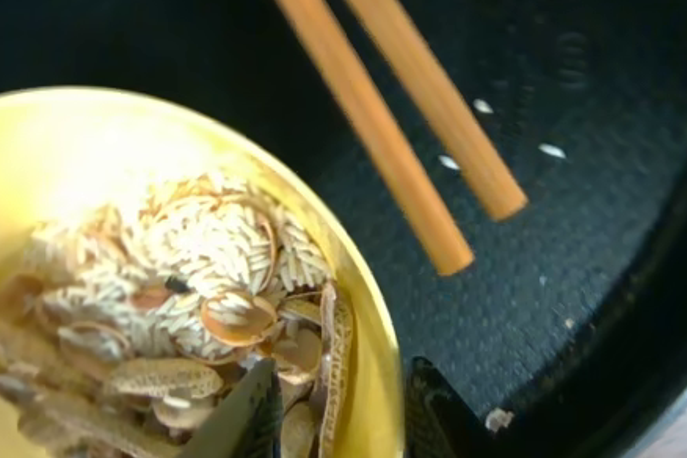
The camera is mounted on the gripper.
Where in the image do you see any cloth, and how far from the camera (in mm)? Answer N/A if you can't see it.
N/A
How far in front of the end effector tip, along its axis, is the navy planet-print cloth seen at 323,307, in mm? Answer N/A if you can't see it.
N/A
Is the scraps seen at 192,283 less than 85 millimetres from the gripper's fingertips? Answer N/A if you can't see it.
yes
